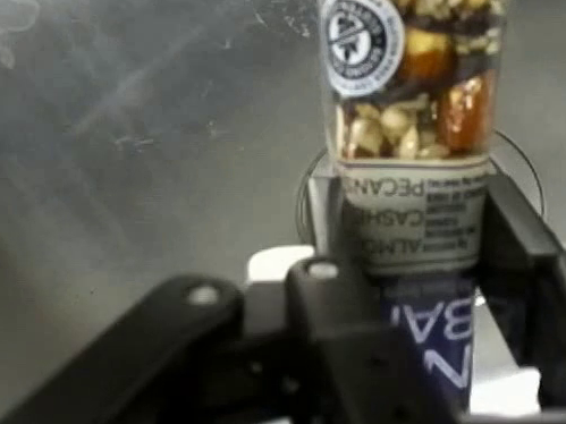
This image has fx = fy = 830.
I need the actual distance from point 83,108 to the wrapped nut bar near 417,37, not the on-screen one. Reply in plain English.
Somewhere around 25.9 centimeters.
I'd like the distance from the camera to point 547,81. Reply in plain English.
It's about 35.0 centimeters away.
Not the pixel distance, the real one: how far is point 400,381 from point 62,96? Reply in plain English.
Roughly 30.2 centimeters.
The wrapped nut bar near 417,37 or point 127,362: which one is nearer the camera? Reply in plain English.
Point 127,362 is nearer.
Identify the one closer to the camera: point 83,108 or point 400,381. Reply in plain English.
Point 400,381, by the look of it.
What's the distance from my viewpoint to point 62,96? Reply in plain English.
Somewhere near 36.7 centimeters.
How much distance separates the camera from point 86,138? Reply in plain English.
Roughly 37.9 centimeters from the viewpoint.
Work out how far point 127,362 is from point 86,138. Reply in plain English.
Somewhere around 28.6 centimeters.
